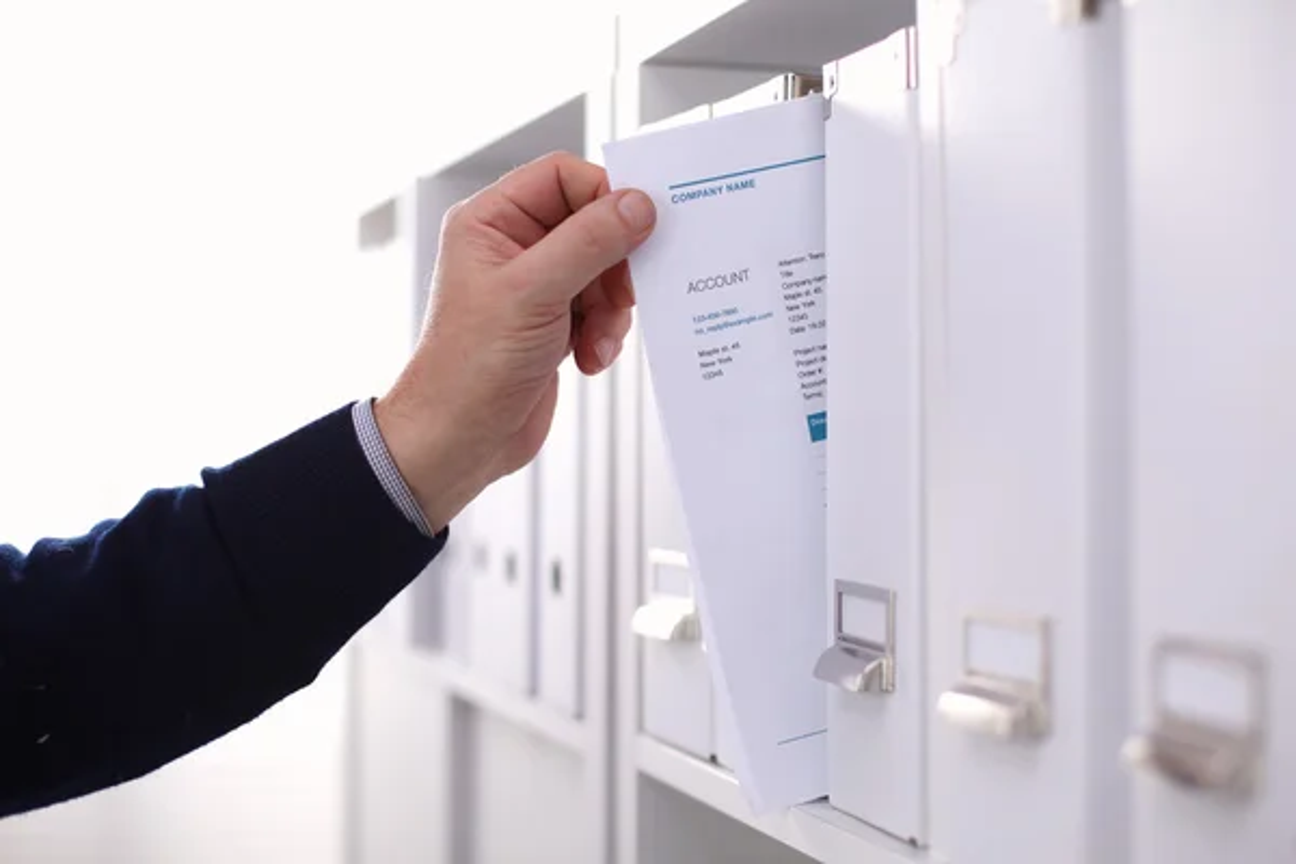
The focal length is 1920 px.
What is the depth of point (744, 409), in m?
0.805
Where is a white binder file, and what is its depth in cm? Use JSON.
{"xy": [873, 439], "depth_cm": 80.3}
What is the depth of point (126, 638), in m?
0.894
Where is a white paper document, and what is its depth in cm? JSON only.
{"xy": [748, 409], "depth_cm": 80.6}
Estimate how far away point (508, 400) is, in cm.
86.7
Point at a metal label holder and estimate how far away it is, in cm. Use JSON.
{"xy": [1202, 737], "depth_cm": 65.1}
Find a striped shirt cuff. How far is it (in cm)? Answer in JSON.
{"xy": [387, 465], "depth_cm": 87.1}
